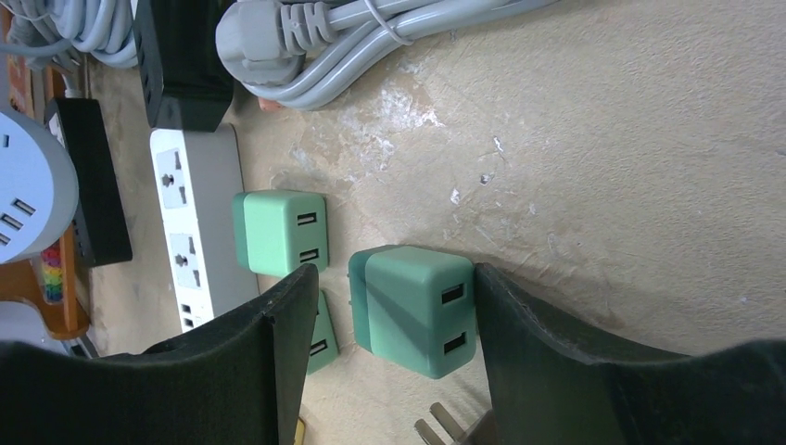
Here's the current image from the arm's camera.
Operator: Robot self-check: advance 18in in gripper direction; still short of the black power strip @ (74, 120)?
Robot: no
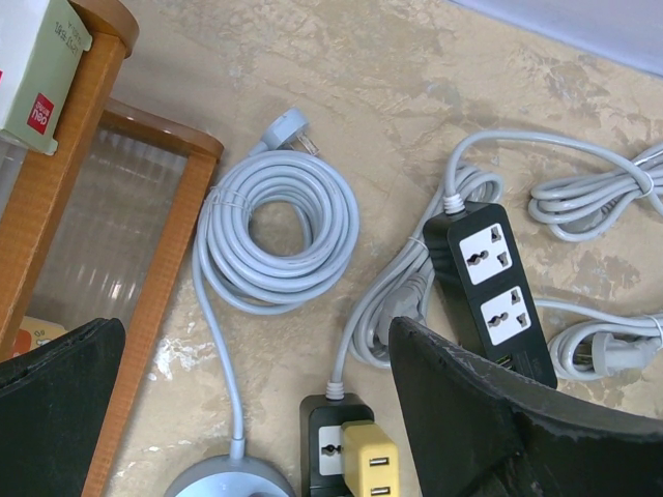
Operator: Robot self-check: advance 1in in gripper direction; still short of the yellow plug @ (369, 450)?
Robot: no
